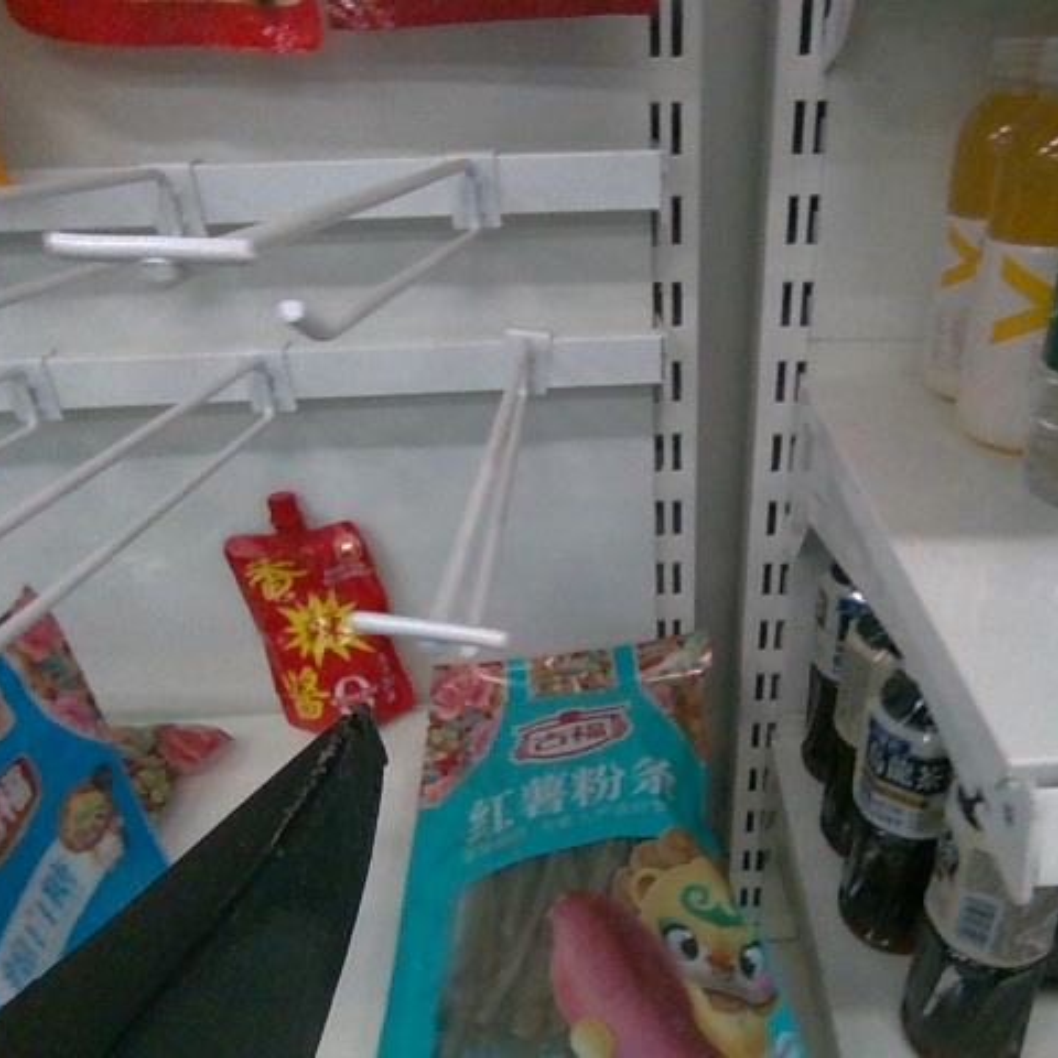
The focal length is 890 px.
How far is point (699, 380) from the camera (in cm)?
59.3
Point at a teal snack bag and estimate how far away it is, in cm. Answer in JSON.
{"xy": [578, 884], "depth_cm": 46.0}
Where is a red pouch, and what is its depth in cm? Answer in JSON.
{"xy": [314, 629], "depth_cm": 59.6}
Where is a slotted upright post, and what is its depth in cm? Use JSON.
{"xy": [774, 441], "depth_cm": 58.5}
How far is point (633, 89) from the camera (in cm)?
47.0
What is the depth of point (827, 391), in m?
0.53
